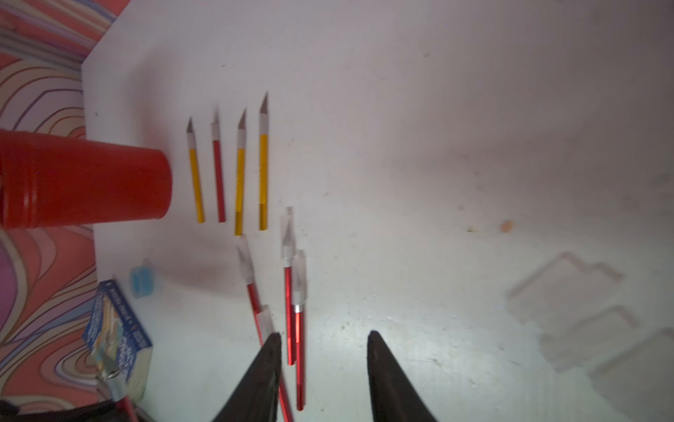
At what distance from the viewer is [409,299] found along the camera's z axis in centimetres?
18.2

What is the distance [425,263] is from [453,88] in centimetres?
11.6

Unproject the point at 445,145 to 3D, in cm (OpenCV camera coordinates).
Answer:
(8.4, -4.2, 16.4)

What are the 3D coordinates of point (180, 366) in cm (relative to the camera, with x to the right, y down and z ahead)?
(-22.7, 22.9, 37.1)

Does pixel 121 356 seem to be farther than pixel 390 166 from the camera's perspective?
Yes

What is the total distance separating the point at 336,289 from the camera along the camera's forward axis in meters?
0.216

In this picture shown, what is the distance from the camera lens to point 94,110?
0.533 meters

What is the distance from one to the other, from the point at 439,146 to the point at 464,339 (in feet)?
0.414

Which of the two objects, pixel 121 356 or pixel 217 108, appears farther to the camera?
pixel 121 356

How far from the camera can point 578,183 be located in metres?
0.131

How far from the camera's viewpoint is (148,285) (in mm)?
405

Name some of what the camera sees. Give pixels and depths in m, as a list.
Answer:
- book (116, 328): 0.443 m

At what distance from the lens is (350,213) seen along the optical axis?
20.5 centimetres

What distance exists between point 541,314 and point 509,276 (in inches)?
0.97

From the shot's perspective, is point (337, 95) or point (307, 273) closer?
point (337, 95)

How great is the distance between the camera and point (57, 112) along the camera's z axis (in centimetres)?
56.8

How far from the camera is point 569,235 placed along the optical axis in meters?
0.133

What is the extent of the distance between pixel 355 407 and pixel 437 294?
0.126 m
